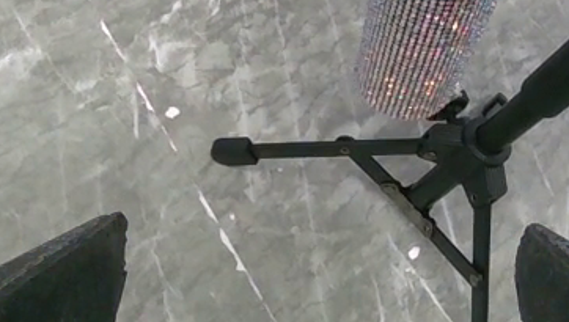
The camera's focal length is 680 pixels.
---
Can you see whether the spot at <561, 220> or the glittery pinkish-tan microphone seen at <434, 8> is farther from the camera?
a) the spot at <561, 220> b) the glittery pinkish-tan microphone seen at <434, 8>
a) the spot at <561, 220>
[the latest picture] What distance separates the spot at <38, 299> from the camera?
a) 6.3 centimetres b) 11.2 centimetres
b) 11.2 centimetres
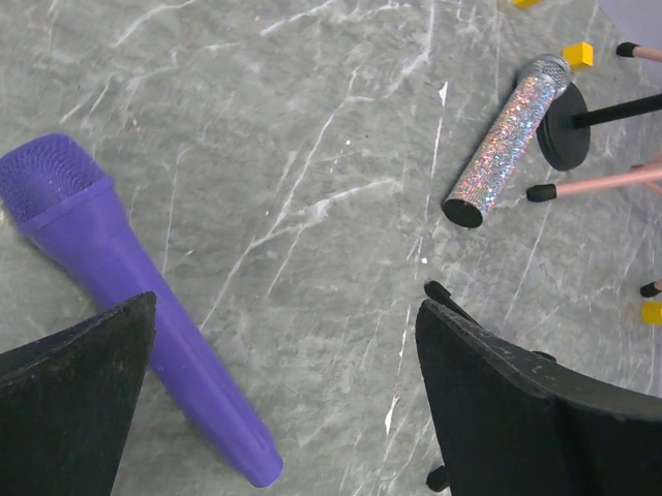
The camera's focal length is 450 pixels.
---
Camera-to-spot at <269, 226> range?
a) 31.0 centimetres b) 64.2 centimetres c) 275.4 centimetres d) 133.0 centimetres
a) 31.0 centimetres
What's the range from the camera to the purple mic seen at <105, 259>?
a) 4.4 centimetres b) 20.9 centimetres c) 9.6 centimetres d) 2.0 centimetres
b) 20.9 centimetres
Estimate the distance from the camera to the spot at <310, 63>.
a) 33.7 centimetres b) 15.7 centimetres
a) 33.7 centimetres
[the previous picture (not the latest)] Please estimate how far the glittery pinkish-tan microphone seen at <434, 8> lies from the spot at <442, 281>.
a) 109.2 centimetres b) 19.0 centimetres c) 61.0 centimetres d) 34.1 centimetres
b) 19.0 centimetres
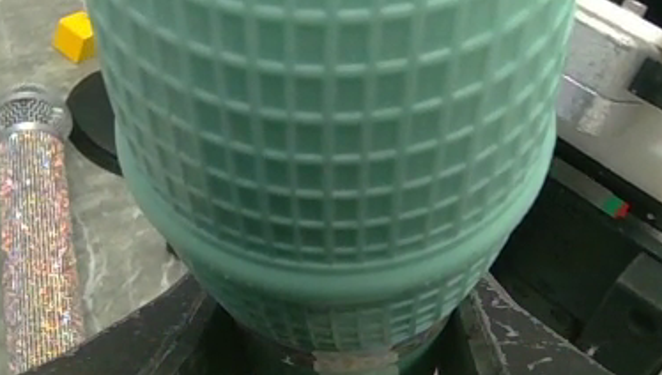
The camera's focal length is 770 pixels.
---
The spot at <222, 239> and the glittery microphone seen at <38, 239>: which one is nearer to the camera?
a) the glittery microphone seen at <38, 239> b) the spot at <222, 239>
b) the spot at <222, 239>
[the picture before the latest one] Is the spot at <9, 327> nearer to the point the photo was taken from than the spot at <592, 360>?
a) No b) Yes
b) Yes
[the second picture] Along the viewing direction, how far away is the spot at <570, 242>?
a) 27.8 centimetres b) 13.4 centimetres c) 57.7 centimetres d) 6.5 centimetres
c) 57.7 centimetres
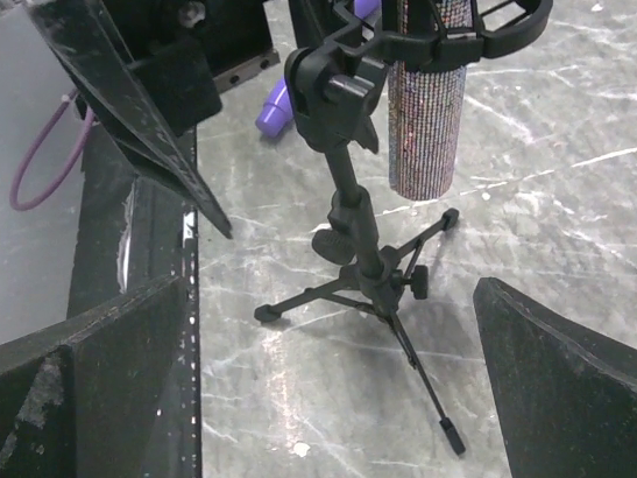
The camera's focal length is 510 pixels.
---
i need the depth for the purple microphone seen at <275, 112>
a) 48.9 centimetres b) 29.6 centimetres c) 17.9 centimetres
a) 48.9 centimetres
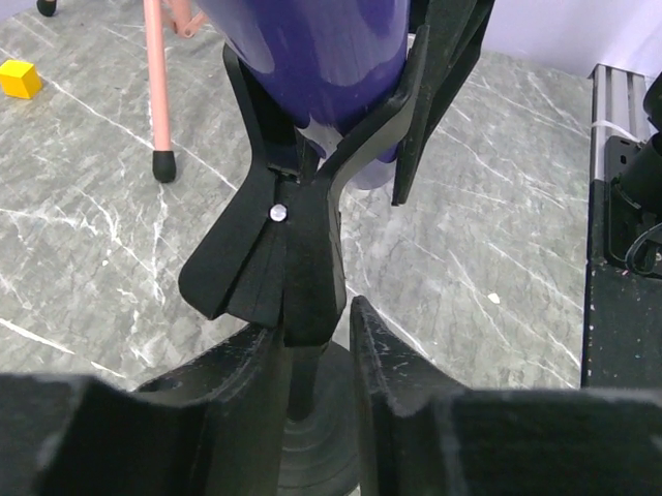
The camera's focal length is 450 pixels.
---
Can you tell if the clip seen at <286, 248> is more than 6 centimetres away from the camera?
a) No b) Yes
b) Yes
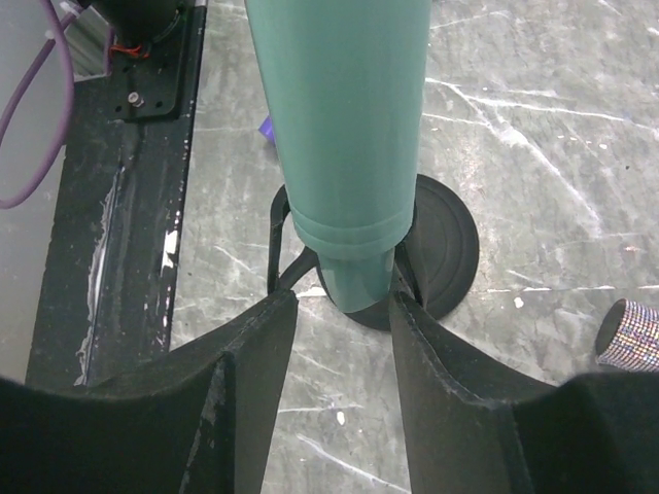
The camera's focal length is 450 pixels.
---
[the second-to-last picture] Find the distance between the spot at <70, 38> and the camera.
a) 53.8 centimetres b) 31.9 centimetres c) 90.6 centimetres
a) 53.8 centimetres
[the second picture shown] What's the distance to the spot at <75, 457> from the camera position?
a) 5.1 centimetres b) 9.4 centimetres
b) 9.4 centimetres
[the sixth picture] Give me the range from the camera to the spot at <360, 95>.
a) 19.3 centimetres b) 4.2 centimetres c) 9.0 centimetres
c) 9.0 centimetres
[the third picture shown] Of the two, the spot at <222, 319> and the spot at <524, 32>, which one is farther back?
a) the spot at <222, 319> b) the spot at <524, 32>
a) the spot at <222, 319>
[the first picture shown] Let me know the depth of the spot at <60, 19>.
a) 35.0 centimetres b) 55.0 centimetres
a) 35.0 centimetres
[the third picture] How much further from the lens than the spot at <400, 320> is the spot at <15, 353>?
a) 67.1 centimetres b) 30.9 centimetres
b) 30.9 centimetres
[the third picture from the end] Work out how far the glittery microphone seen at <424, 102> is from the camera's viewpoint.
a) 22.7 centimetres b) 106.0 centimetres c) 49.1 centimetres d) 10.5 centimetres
a) 22.7 centimetres
